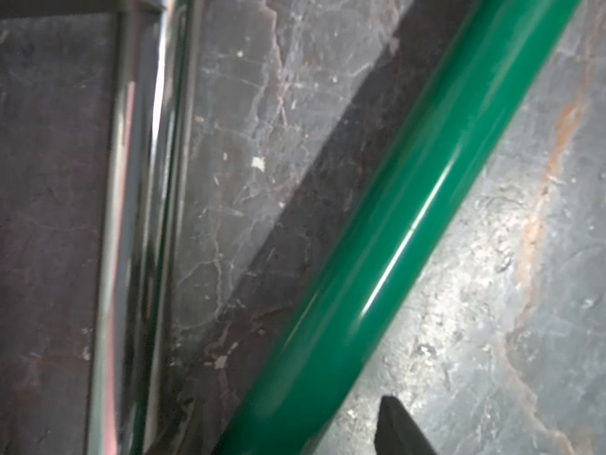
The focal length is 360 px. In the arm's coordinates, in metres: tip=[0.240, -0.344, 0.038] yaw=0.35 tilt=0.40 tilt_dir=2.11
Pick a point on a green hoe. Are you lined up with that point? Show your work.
Green hoe: at (410, 199)
Where the gripper would land: (288, 425)
Offset right in the image ≈ 0.030 m
Offset up in the image ≈ 0.056 m
Image right, in the arm's axes = (cos(yaw), sin(yaw)) = (cos(0.35), sin(0.35)) = (0.939, 0.343)
Image up, in the arm's axes = (-sin(yaw), cos(yaw)) = (-0.343, 0.939)
Move = offset right × image right + offset up × image up = 0.030 × (0.939, 0.343) + 0.056 × (-0.343, 0.939) = (0.009, 0.063) m
Target = tip + move = (0.240, -0.344) + (0.009, 0.063) = (0.249, -0.281) m
Distance to move = √(0.009² + 0.063²) = 0.064 m
Lined up (within 0.02 m)? 0.064 ≥ 0.02, so no
